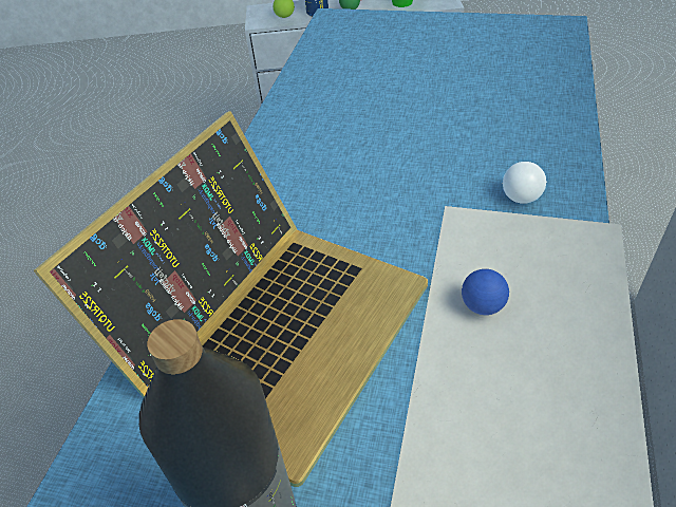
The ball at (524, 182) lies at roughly 85 cm from the camera.
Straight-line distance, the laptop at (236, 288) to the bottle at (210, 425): 41 cm.
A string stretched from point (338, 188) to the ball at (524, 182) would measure 28 cm.
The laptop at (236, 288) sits 78 cm from the camera.
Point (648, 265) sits 197 cm from the camera.
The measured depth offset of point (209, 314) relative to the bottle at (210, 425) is 37 cm.
